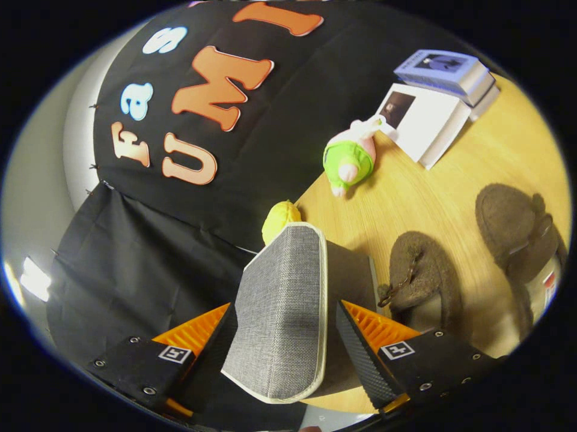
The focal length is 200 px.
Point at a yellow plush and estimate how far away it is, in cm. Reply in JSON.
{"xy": [280, 219], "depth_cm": 58.7}
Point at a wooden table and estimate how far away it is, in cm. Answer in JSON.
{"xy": [437, 191], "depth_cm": 23.7}
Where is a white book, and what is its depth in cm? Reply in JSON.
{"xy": [425, 123], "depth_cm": 23.3}
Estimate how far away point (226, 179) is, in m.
0.851
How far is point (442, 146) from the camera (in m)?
0.227
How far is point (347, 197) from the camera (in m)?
0.490
